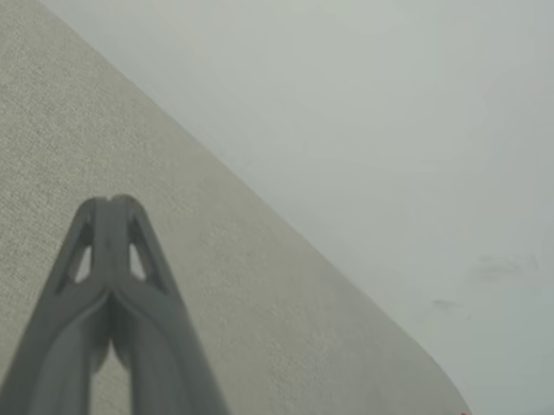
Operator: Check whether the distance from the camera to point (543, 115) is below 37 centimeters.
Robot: Nope
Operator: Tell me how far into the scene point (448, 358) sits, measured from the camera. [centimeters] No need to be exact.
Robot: About 108 centimeters
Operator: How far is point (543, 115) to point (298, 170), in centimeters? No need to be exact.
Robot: About 32 centimeters
